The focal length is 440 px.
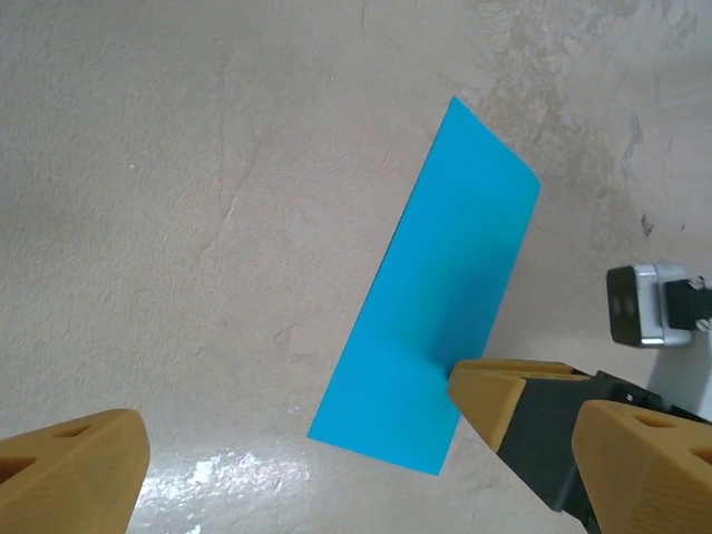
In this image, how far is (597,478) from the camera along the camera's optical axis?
8.7cm

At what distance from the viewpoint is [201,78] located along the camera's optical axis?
0.16 metres

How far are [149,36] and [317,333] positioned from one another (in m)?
0.14

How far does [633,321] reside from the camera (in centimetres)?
21.2

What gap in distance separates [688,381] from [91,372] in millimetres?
244

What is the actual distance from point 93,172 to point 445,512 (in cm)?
27.3

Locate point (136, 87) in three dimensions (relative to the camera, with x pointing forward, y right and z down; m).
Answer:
(0.147, -0.075, -0.062)

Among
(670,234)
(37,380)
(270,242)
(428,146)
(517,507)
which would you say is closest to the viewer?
(37,380)

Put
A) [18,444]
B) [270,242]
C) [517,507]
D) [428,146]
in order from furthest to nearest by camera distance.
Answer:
[517,507]
[428,146]
[270,242]
[18,444]

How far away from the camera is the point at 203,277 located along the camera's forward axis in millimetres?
168

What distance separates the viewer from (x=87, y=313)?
0.15m

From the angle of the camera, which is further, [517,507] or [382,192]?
[517,507]

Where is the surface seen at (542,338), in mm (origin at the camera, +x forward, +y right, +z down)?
(325, 139, 53)

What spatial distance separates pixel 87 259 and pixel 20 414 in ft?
0.17

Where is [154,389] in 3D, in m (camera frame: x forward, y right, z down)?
(0.161, -0.076, 0.046)

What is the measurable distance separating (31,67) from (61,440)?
116 mm

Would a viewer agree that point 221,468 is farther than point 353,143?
No

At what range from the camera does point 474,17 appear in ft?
0.80

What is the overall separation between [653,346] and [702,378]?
0.02 m

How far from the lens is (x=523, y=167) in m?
0.29

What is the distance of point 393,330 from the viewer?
0.763 ft

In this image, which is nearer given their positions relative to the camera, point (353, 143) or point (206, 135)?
point (206, 135)

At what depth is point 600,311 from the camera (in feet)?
1.25
